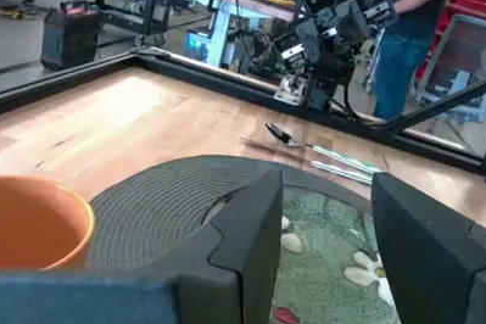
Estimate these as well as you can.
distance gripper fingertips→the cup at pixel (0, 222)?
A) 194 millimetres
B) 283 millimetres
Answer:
A) 194 millimetres
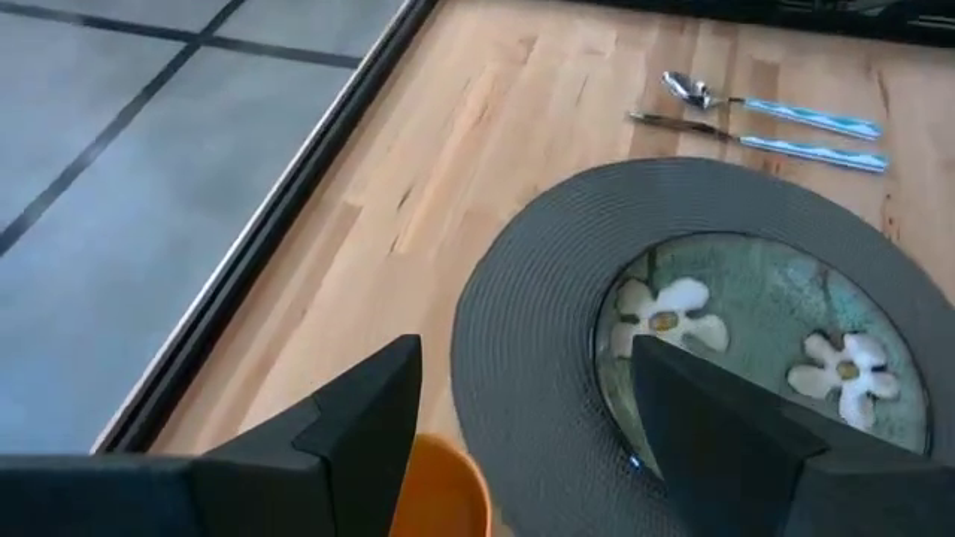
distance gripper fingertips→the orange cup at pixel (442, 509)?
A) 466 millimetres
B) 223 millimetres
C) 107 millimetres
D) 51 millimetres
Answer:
B) 223 millimetres
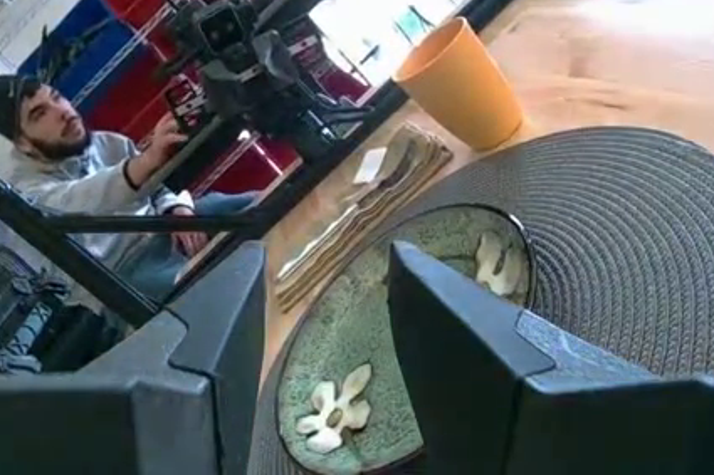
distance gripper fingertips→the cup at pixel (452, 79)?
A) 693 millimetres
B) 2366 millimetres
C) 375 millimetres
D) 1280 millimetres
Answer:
C) 375 millimetres
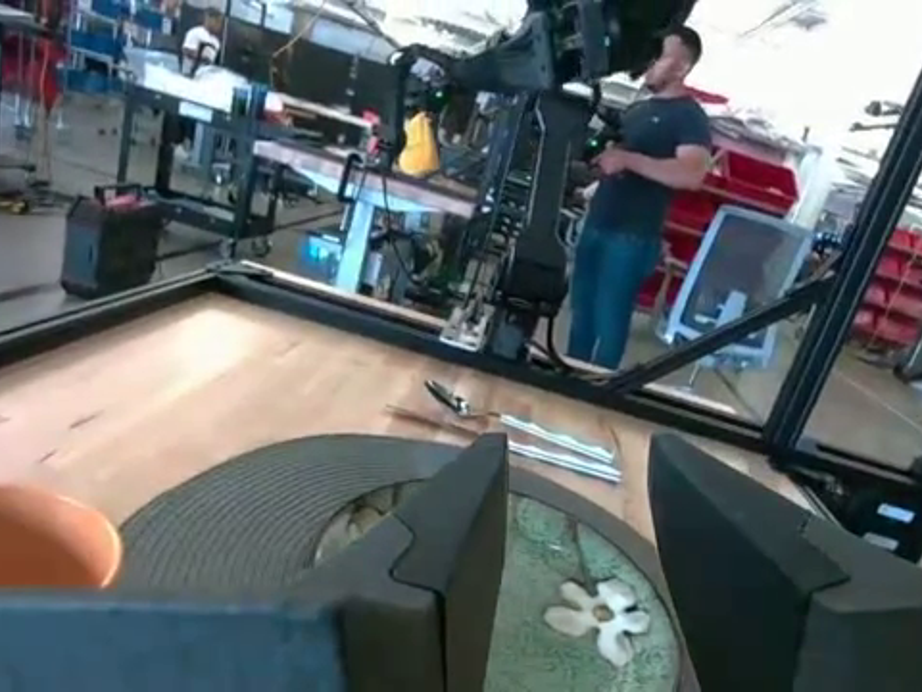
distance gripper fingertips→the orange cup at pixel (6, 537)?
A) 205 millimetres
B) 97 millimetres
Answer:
A) 205 millimetres
